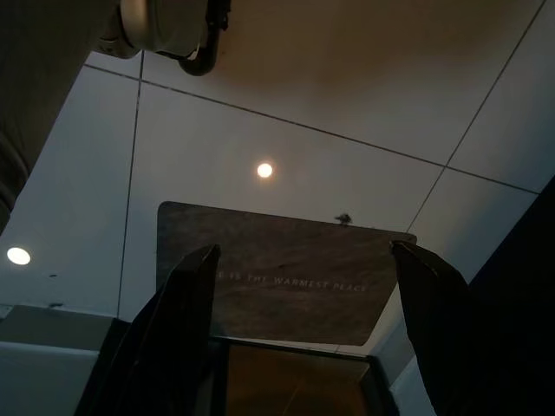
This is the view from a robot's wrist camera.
### I need to know if the dark mat seen at (286, 269) is closer than 60 cm to the camera. Yes or no?
No.

### how far apart the point at (349, 78) and the dark mat seen at (286, 269)
Measure in cm. Roughly is fine.
43 cm.

### Between the point at (126, 280) and the point at (203, 196), how far is it? Measure in cm. Roughly is fine.
30 cm.

### Let me know the depth of the point at (231, 65). Measure in cm. Roughly is fine.
57 cm.

### Determine the distance from the point at (152, 20) to the point at (143, 192). Measure in cm. Roughly is fine.
49 cm.

### At what distance from the camera does the point at (143, 192) appear? Measure in cm. Roughly is fine.
69 cm.

### how far away is the point at (126, 280) from the camera in this shot
Measure in cm. Roughly is fine.
80 cm.

